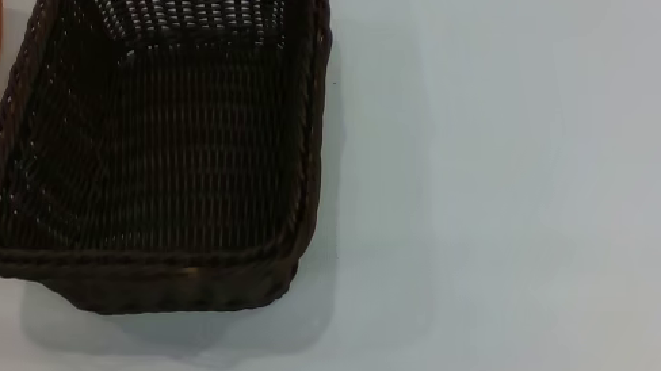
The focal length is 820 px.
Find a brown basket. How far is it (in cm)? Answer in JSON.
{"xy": [148, 179], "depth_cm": 54.8}
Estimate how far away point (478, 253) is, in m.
0.490
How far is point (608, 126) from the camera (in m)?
0.544
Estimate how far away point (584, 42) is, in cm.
59.0
